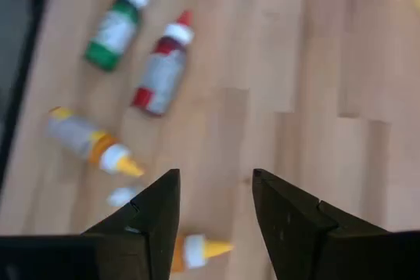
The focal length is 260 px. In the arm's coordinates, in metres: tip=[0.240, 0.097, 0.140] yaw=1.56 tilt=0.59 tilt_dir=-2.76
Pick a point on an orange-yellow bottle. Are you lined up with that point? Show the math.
Orange-yellow bottle: pixel (92, 145)
Going straight down, the gripper lands at: (245, 185)
Offset right in the picture ~ -0.145 m
Offset up in the picture ~ 0.038 m
Picture right, in the arm's axes = (cos(yaw), sin(yaw)) = (cos(1.56), sin(1.56)) = (0.011, 1.000)
Picture up, in the arm's axes = (-sin(yaw), cos(yaw)) = (-1.000, 0.011)
Move = offset right * picture right + offset up * picture up = -0.145 * (0.011, 1.000) + 0.038 * (-1.000, 0.011) = (-0.040, -0.145) m
Goal = tip + move = (0.240, 0.097) + (-0.040, -0.145) = (0.200, -0.048) m
Length of the move = sqrt((-0.040)**2 + (-0.145)**2) = 0.150 m
Lined up (within 0.02 m)? 0.150 >= 0.02, so no
